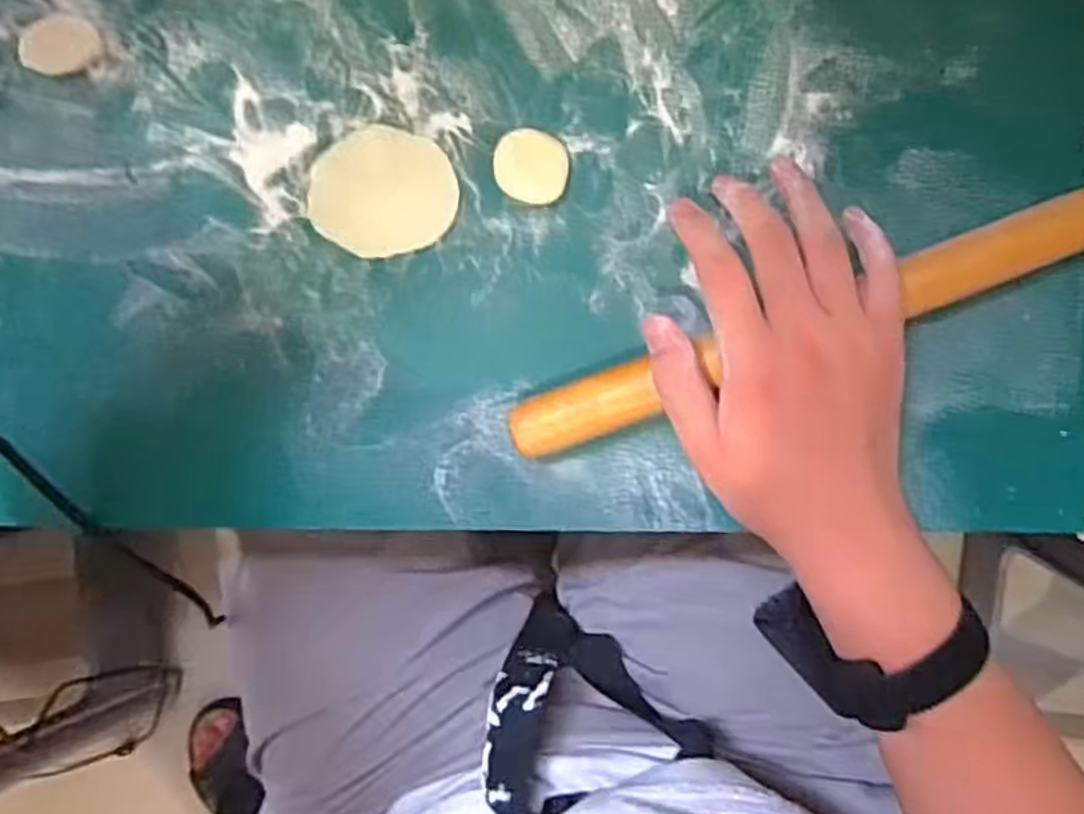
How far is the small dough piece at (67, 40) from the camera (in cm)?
38.4
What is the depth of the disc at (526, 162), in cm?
38.5
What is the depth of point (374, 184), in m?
0.386
